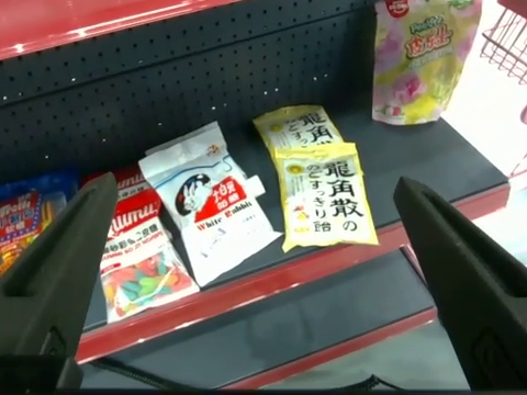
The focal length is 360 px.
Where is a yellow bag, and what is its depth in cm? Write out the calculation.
Position in the image: (327, 215)
Edges: (281, 200), (365, 193)
Size in pixels = √((365 - 281)² + (200 - 193)²) = 84 px
Actual size ≈ 12.4 cm
Distance from the camera = focal length × actual size / size in pixels = 360 × 12.4 / 84 = 53.1 cm
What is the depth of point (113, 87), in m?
0.545
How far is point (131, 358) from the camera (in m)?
0.827
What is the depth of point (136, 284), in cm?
49.2
